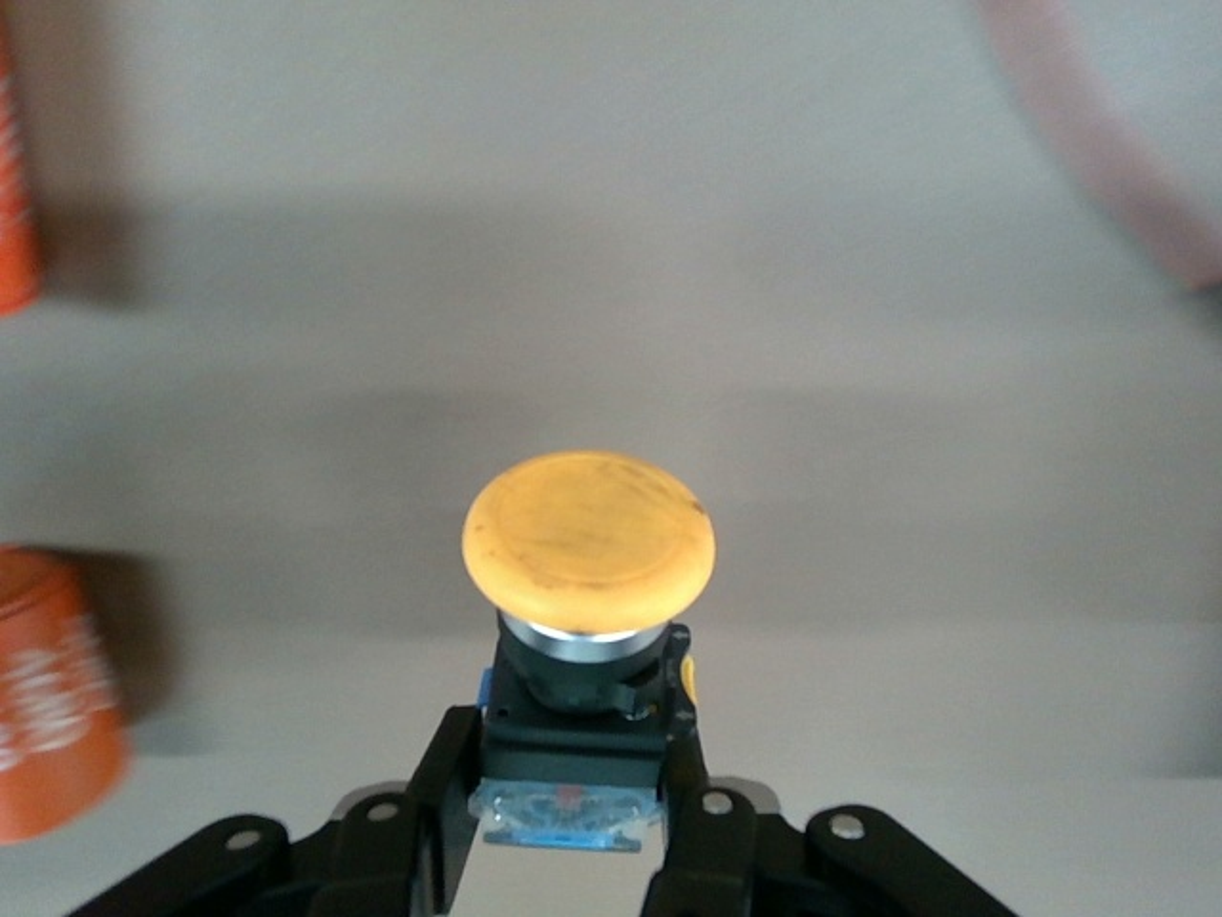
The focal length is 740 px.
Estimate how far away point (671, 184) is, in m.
0.188
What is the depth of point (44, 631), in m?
0.216
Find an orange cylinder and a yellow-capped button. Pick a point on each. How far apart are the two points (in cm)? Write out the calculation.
Orange cylinder: at (62, 725), depth ≈ 22.5 cm
Yellow-capped button: at (583, 543), depth ≈ 11.1 cm
Gap across the image ≈ 17.9 cm
Depth gap = 22.5 − 11.1 = 11.4 cm
Total distance = √(gap across the image² + depth gap²) = √(17.9² + 11.4²) = 21.2 cm
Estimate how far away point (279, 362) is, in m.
0.207
